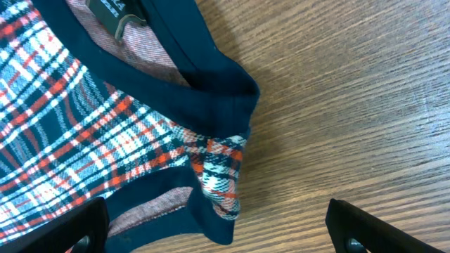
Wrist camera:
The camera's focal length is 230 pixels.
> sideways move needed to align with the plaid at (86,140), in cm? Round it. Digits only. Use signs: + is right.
-9
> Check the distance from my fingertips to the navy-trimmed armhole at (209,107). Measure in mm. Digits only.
44
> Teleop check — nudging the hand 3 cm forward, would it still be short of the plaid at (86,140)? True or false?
true
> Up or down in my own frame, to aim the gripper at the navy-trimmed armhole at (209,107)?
up
